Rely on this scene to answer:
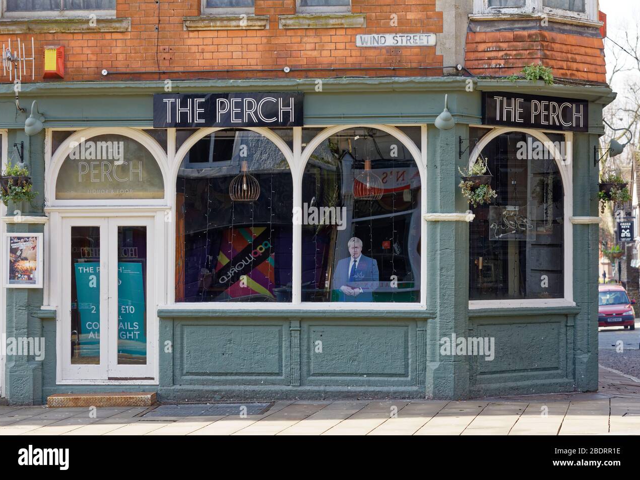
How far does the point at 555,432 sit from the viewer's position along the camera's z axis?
7467 mm

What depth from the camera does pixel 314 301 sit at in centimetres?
971

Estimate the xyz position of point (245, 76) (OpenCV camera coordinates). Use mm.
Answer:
(-949, -2094, 9663)

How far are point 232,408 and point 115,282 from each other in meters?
2.28

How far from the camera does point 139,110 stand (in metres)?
9.65

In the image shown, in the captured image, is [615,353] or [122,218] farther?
[615,353]

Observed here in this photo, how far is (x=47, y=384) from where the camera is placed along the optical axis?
9.73 metres

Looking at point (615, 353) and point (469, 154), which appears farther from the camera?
point (615, 353)

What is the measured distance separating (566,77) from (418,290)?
3.38 meters

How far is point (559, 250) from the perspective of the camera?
1025 cm

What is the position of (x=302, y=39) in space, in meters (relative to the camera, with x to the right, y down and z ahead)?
(-0.22, -2.55, 9.63)

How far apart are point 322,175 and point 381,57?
1.67 metres

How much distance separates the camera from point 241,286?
9811 mm

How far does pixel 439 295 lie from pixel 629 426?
2669 millimetres

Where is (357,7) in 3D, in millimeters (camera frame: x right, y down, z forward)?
(478, -2958, 9618)

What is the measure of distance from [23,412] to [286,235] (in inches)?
152

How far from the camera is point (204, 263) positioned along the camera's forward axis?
985 centimetres

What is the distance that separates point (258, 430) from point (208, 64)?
15.4 ft

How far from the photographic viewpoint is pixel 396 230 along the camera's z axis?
9728 millimetres
